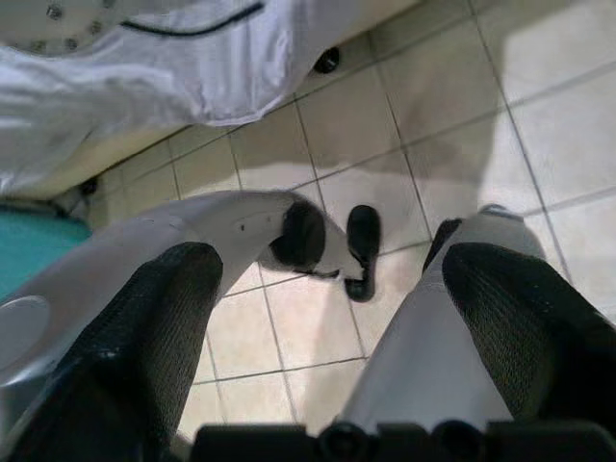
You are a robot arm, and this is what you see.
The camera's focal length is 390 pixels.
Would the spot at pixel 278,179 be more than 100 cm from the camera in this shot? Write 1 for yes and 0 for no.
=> 0
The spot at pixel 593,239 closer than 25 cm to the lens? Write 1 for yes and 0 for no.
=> 0
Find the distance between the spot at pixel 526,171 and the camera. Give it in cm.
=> 62.4
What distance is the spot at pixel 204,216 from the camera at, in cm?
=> 29.2
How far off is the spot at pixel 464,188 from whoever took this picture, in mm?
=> 657
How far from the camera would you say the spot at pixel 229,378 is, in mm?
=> 883
